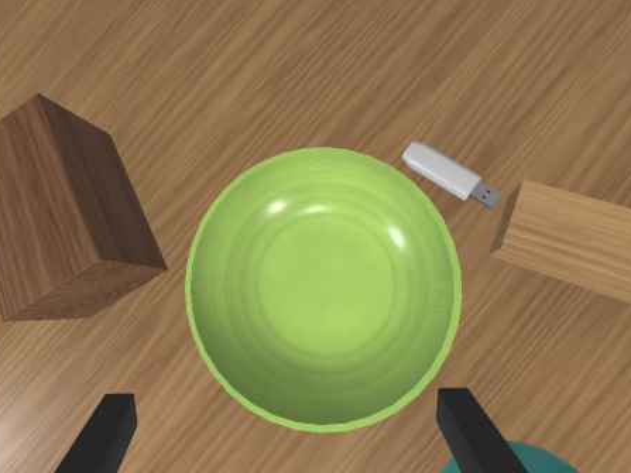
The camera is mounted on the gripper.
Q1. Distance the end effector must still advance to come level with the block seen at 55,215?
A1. 4.1 inches from the fingertips.

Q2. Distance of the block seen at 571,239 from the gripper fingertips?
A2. 5.5 inches away.

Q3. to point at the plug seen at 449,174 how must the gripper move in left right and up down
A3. 3.3 inches to the right and 1.8 inches up to line up with the plug seen at 449,174.

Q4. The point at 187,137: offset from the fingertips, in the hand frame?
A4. That's 2.4 inches to the left, 2.2 inches up and 7.0 inches forward.

